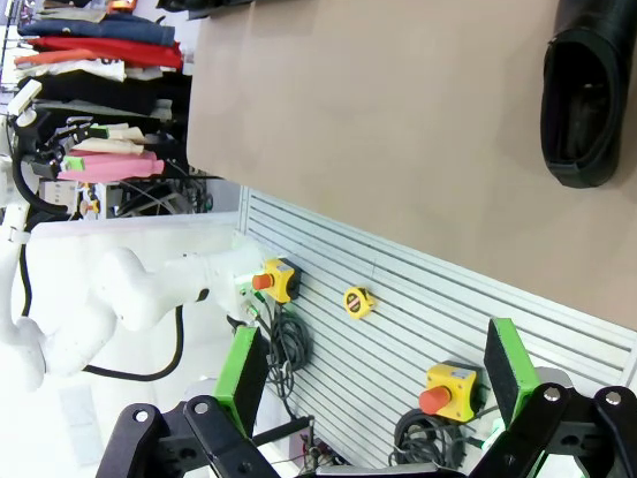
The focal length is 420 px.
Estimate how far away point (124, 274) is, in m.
0.79
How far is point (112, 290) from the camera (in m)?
0.77
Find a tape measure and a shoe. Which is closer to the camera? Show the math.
Tape measure: at (359, 302), depth: about 78.9 cm
Shoe: at (597, 19), depth: about 28.6 cm
Compare the depths: 28.6 < 78.9
Closer to the camera: shoe
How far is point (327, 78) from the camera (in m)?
0.64
